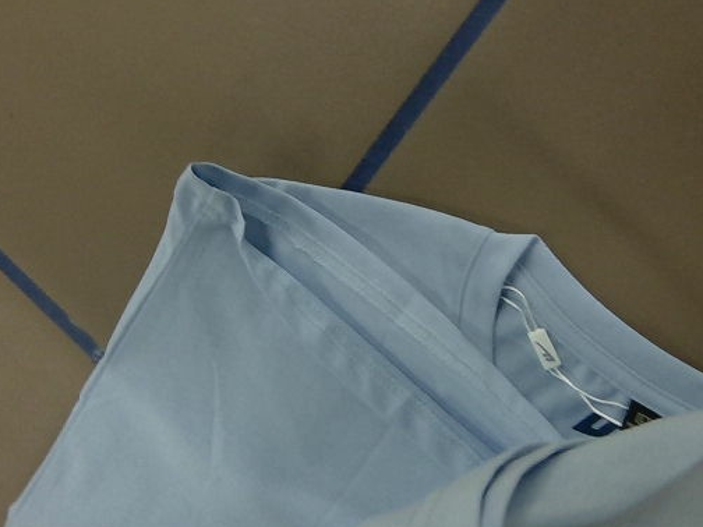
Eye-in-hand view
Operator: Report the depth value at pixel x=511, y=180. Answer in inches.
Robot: 11.3 in
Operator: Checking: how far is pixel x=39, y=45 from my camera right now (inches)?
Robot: 14.2 in
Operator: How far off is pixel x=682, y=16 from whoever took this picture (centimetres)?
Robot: 25.8 cm
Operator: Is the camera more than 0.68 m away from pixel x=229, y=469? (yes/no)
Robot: no
